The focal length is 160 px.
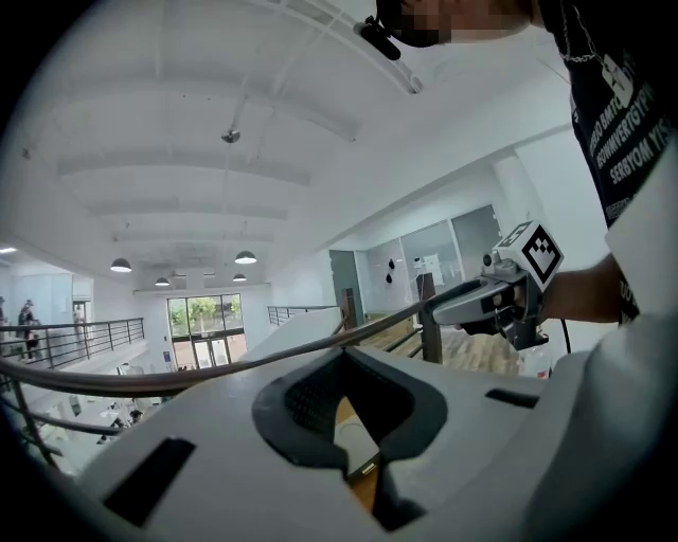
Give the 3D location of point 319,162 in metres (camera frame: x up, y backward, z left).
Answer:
(2.239, -2.967, 0.459)

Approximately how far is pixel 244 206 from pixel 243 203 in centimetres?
15.3

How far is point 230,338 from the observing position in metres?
6.343

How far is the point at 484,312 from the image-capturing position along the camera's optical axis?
0.160 m

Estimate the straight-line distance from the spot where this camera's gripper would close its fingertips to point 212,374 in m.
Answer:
0.647

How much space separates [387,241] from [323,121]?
337.9 cm

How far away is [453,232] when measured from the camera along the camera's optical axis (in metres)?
3.080

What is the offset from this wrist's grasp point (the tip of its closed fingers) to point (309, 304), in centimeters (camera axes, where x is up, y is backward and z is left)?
(-90.1, -417.1, 87.0)

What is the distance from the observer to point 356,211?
7.818 ft

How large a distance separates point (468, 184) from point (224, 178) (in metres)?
4.948

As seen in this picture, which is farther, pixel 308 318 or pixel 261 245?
pixel 261 245

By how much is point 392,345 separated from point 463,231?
127.16 inches

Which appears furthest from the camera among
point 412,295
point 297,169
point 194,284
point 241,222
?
point 194,284

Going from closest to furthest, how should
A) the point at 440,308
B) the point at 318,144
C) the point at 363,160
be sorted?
the point at 440,308 → the point at 363,160 → the point at 318,144

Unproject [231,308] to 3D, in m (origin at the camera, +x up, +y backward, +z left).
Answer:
(-1.776, -6.343, 4.983)

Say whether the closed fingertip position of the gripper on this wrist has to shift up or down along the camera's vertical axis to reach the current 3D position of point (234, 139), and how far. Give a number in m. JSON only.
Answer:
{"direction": "up", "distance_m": 1.471}

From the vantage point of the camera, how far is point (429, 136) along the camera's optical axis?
1.382 metres

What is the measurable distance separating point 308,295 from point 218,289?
485.1cm

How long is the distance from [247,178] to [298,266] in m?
2.700

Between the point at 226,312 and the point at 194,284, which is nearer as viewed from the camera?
the point at 194,284

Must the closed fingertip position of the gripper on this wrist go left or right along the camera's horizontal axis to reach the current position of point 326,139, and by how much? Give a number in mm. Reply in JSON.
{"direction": "left", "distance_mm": 269}

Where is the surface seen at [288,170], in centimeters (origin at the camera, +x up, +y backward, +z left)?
(214.2, -306.5, 114.2)

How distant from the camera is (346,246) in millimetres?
4569

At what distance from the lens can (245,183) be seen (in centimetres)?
309.2

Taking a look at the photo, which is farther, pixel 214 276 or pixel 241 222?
pixel 214 276

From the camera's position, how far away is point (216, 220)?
395.6 centimetres

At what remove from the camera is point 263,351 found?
1.807 metres
